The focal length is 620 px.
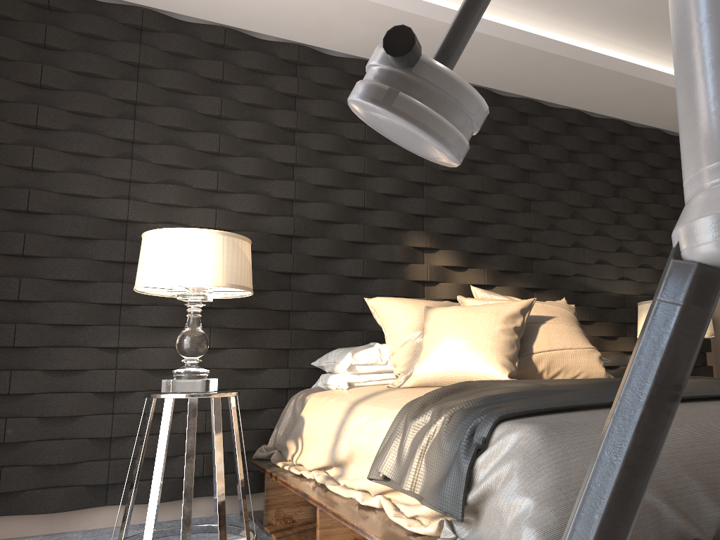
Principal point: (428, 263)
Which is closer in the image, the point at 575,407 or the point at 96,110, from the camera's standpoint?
the point at 575,407

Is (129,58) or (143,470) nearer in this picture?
(143,470)

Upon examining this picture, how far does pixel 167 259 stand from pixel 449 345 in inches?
45.1

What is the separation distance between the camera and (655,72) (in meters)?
4.00

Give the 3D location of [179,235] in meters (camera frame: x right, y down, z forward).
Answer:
(-0.96, -0.11, 2.39)

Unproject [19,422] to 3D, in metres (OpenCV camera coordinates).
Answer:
(-1.73, 0.67, 2.61)

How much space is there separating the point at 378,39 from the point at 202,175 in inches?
48.2

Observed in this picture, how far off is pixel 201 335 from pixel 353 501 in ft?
3.14

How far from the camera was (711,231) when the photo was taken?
25cm

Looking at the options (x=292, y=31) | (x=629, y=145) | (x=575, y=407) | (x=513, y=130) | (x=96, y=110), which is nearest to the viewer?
(x=575, y=407)

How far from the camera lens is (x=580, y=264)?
424 centimetres

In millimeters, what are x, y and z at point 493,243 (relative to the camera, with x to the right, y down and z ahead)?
(410, -127, 3886)

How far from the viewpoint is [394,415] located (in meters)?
2.05

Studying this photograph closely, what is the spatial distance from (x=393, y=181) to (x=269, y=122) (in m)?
0.76

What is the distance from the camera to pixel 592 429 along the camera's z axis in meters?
1.44

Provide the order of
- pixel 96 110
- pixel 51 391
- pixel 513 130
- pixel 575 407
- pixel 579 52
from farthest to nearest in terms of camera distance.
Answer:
1. pixel 513 130
2. pixel 579 52
3. pixel 96 110
4. pixel 51 391
5. pixel 575 407

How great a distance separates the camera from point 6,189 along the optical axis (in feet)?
8.95

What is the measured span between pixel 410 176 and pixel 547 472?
8.54 ft

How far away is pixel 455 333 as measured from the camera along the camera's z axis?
2.53 m

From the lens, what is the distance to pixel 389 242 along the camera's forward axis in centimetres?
358

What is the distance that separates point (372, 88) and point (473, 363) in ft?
7.21

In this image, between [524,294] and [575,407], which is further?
[524,294]

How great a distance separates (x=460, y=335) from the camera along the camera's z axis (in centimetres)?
251
